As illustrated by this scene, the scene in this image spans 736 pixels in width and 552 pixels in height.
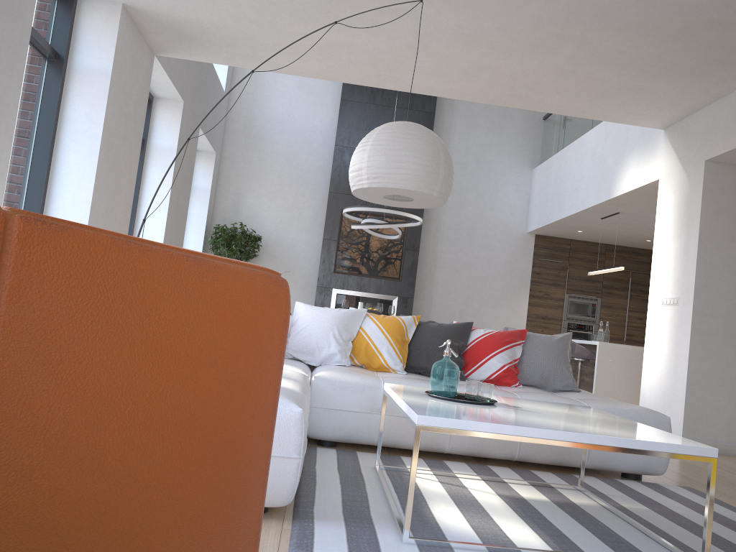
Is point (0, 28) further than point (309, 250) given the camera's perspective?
No

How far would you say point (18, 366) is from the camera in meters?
0.55

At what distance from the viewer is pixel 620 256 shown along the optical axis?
1043cm

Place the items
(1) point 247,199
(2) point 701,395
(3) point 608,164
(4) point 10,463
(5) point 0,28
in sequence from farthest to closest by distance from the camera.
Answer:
(1) point 247,199
(3) point 608,164
(2) point 701,395
(5) point 0,28
(4) point 10,463

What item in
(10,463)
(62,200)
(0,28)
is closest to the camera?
(10,463)

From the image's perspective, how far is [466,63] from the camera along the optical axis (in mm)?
5358

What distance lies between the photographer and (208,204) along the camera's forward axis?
9532 millimetres

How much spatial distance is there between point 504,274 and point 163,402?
989cm

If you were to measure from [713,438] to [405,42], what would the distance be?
4.18 metres

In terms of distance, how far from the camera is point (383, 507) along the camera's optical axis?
2.57 m

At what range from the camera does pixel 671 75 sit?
5117 mm

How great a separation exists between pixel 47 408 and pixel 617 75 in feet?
18.1

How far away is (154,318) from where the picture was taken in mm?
665

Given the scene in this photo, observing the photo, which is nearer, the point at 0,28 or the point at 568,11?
the point at 0,28

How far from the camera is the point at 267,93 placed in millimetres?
10158

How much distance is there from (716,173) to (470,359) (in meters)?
3.01

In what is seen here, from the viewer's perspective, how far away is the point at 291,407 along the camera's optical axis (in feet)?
7.55

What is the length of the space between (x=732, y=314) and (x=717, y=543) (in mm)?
3424

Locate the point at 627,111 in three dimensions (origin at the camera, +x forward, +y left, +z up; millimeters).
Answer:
(5985, -2440, 1542)

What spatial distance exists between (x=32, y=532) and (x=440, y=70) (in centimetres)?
546

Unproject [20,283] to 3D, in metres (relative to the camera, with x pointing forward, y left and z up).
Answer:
(0.55, 0.30, -0.01)

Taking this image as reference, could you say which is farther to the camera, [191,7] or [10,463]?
[191,7]

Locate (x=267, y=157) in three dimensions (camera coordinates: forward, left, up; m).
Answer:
(10.09, 1.59, 1.87)
